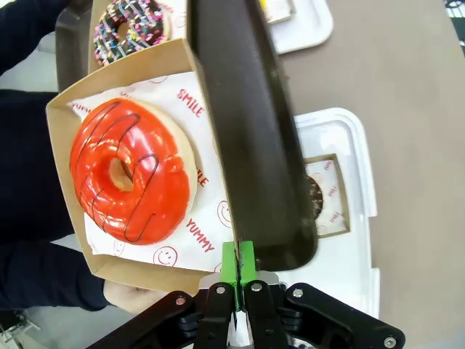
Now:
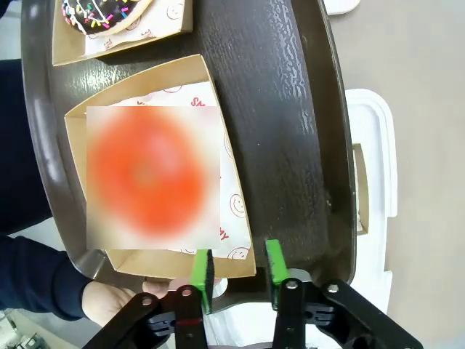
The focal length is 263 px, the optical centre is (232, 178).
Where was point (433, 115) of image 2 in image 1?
[403, 124]
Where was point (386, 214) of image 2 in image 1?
[367, 215]
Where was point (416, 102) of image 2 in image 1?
[386, 114]
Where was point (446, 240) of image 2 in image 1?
[428, 237]
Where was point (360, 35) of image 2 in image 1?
[334, 62]
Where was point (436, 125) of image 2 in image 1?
[406, 133]
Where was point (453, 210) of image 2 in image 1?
[431, 208]
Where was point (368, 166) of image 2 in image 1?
[345, 173]
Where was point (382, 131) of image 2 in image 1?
[355, 141]
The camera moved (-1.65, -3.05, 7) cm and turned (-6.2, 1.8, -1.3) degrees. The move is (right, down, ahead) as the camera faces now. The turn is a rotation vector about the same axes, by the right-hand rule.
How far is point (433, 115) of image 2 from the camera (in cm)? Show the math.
Match in image 1: (403, 124)
Lens distortion: too large to triangulate
Depth by eye ≈ 29.2 cm
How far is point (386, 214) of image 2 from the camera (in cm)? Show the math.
Match in image 1: (367, 215)
Lens distortion: too large to triangulate
Depth by eye ≈ 32.4 cm
